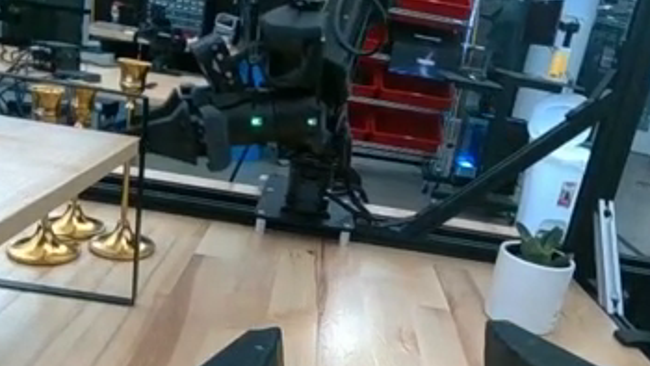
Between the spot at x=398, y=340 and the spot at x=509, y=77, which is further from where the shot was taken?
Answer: That would be the spot at x=509, y=77.
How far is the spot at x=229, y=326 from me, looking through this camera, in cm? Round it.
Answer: Somewhere near 51 cm.
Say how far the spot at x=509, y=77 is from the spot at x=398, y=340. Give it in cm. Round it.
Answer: About 427 cm.
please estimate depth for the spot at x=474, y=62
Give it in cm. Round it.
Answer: I'd estimate 467 cm.
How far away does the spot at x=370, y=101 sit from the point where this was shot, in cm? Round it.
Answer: Depth: 470 cm.
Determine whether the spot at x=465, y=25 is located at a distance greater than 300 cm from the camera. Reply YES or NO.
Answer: YES.
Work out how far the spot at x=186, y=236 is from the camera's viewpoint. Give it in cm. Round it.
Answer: I'd say 70 cm.
